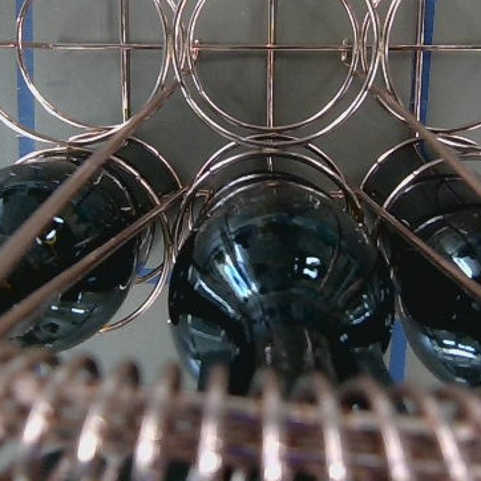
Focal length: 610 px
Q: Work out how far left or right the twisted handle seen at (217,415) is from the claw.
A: 0.017 meters to the left
